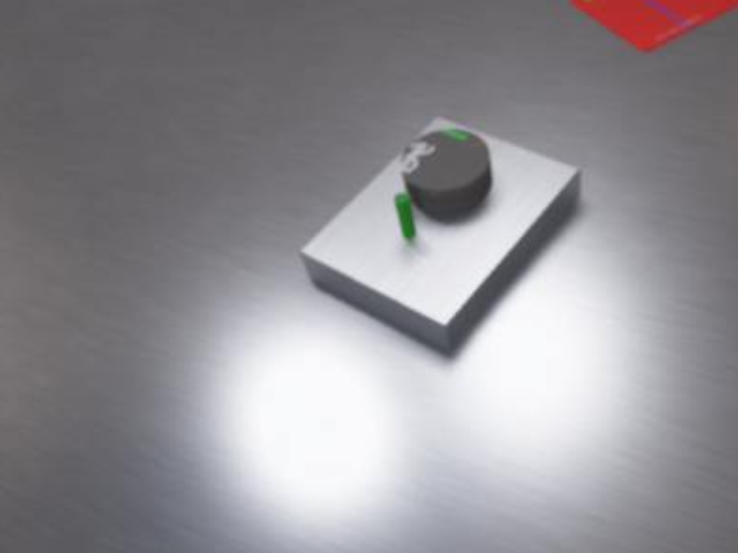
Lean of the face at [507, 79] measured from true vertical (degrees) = 90
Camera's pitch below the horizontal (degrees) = 47
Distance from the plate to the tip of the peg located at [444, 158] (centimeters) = 1.2
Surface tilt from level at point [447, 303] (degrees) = 1
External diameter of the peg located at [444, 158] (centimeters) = 3.2
